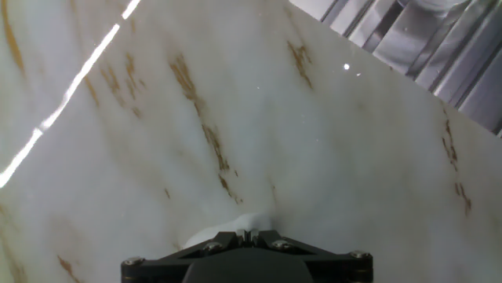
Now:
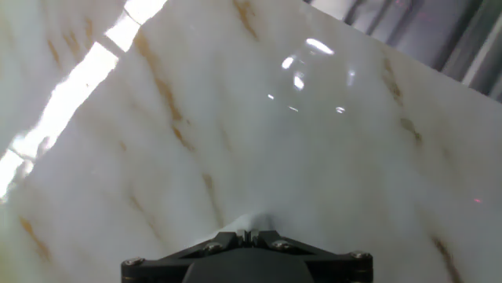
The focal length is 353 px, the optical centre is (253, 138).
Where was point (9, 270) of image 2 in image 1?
[20, 259]
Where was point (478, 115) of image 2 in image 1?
out of view
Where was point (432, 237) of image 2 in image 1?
out of view
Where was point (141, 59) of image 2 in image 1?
[167, 69]
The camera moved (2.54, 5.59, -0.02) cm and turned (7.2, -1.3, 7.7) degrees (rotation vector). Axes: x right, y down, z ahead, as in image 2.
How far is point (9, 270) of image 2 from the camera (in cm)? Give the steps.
Match in image 1: (20, 259)
Lens distortion: small
Without the rotation = (20, 259) rotated by (-7.2, 1.3, -7.7) degrees = (40, 341)
Parallax in y = 341 − 270 = 71 px
Pixels from centre = 341 − 138 = 203 px
Depth = (focal length × move down − pixels from centre × move ahead) / parallax = (353 × 5.59 − 203 × (-0.02)) / 71 = (1973.27 − (-4.06)) / 71 = 1977.33 / 71 = 27.8 cm
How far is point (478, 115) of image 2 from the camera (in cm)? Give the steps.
Match in image 1: out of view, so can't triangulate
Depth by eye ≈ 26.6 cm
